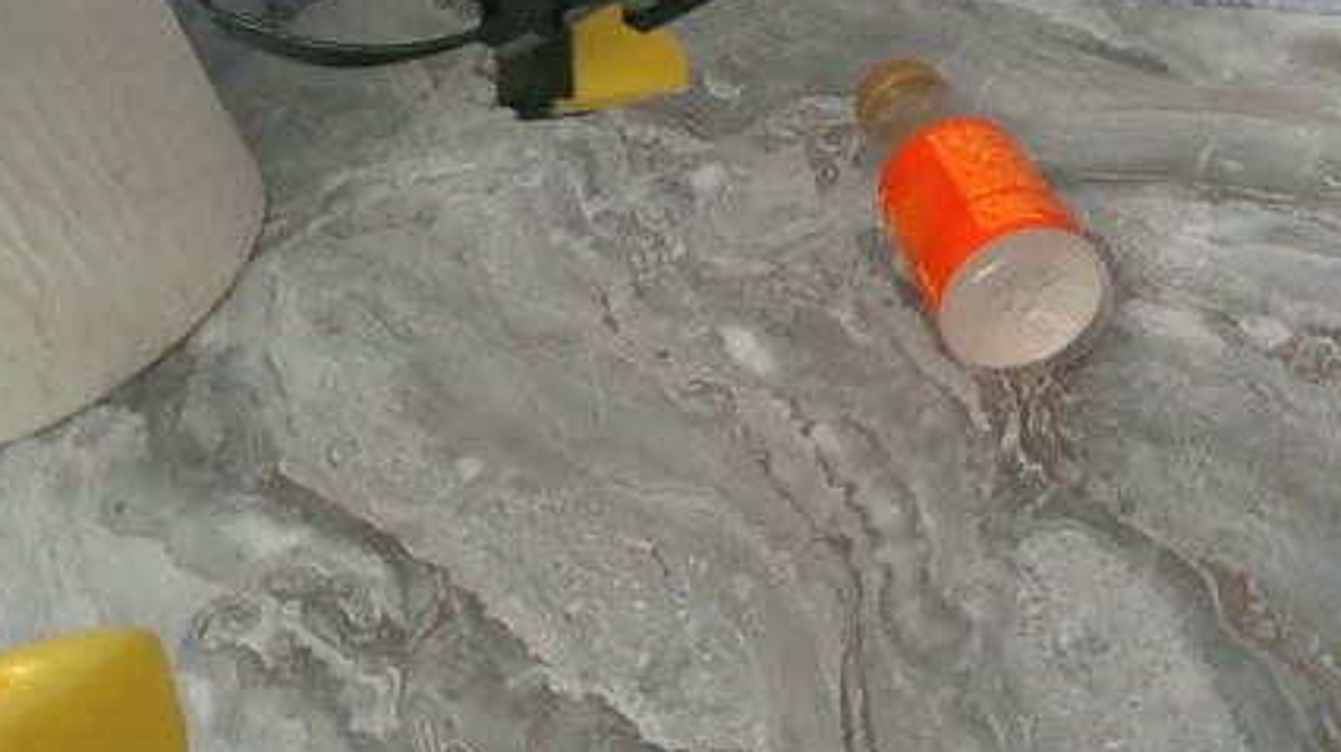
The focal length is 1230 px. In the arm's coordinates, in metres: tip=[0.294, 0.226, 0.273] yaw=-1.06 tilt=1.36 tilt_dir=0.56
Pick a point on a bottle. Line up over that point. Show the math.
Bottle: at (993, 221)
Going straight down, the gripper lands: below the image
Offset right in the image ≈ 0.033 m
Offset up in the image ≈ 0.263 m
Image right, in the arm's axes = (cos(yaw), sin(yaw)) = (cos(-1.06), sin(-1.06)) = (0.489, -0.872)
Image up, in the arm's axes = (-sin(yaw), cos(yaw)) = (0.872, 0.489)
Move = offset right * image right + offset up * image up = 0.033 * (0.489, -0.872) + 0.263 * (0.872, 0.489) = (0.245, 0.100) m
Target = tip + move = (0.294, 0.226) + (0.245, 0.100) = (0.539, 0.326) m
Distance to move = sqrt(0.245^2 + 0.100^2) = 0.265 m
Lined up before the move (within 0.02 m)? 0.265 >= 0.02, so no
